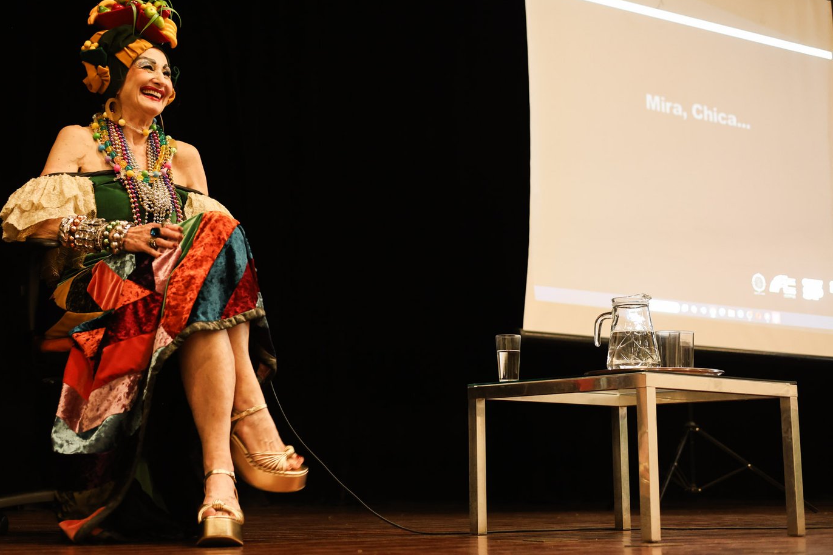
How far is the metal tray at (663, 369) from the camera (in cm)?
193.8
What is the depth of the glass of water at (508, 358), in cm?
213.7
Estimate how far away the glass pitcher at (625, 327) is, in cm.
200.0
